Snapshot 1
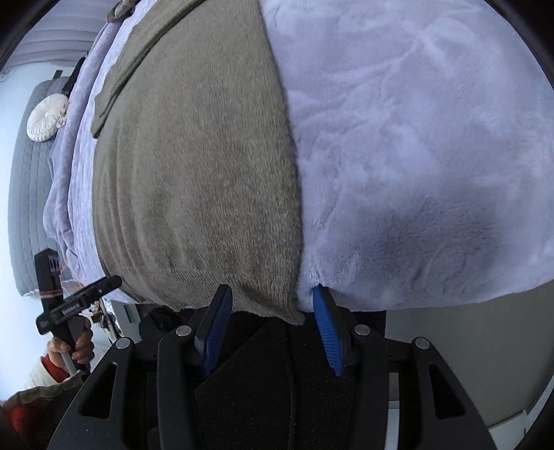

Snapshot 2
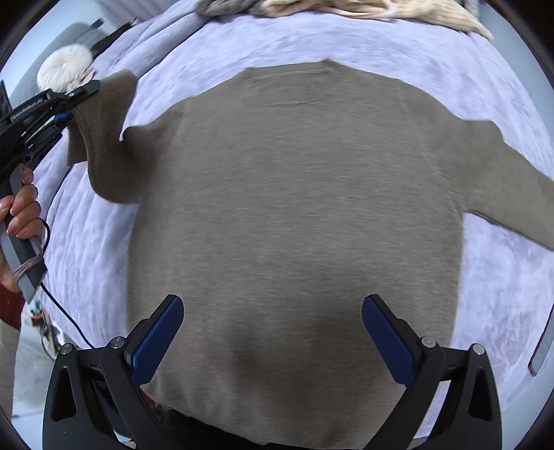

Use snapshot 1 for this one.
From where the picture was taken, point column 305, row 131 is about 3.4in away.
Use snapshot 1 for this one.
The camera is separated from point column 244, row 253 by 4.5in.
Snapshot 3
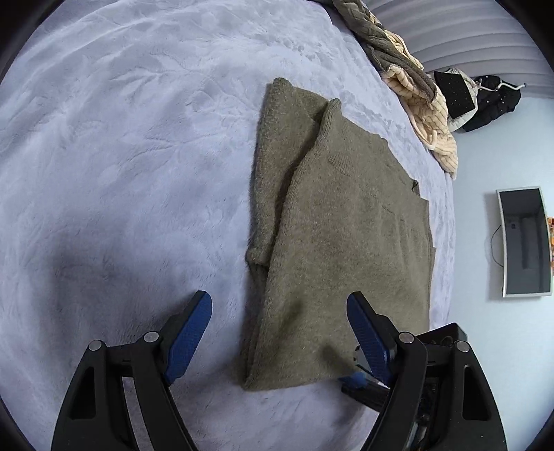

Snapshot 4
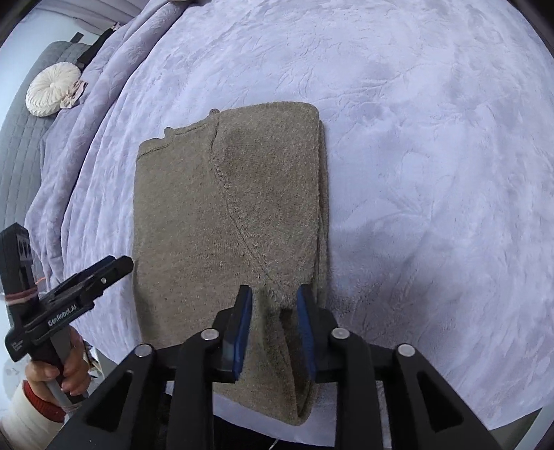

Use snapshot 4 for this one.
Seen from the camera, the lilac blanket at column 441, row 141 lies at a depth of 5.3in.
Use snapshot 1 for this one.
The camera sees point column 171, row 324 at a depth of 29.7in.
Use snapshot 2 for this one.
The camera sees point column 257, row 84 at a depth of 9.9in.
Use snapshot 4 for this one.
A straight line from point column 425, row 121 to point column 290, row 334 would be 7.8in long.
